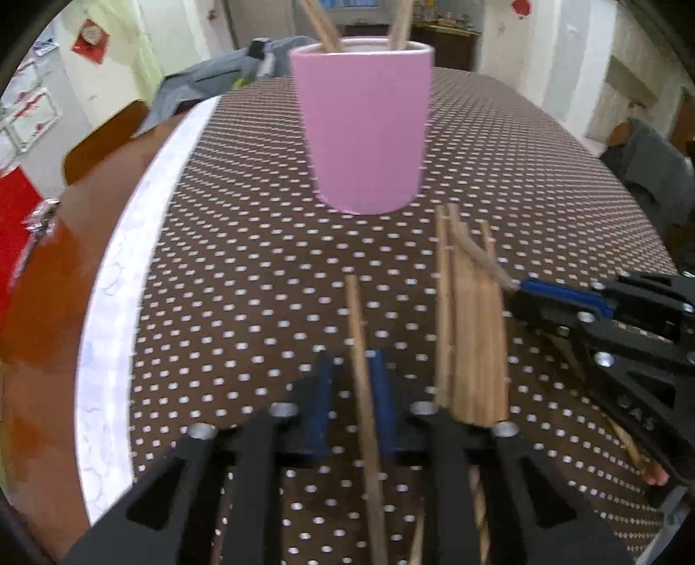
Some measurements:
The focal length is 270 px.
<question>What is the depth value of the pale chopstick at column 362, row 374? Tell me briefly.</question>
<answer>12.9 centimeters.</answer>
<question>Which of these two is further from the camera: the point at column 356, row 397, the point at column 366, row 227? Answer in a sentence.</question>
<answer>I'd go with the point at column 366, row 227.</answer>
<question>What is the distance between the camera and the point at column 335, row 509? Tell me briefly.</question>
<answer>Depth: 9.5 centimeters.</answer>
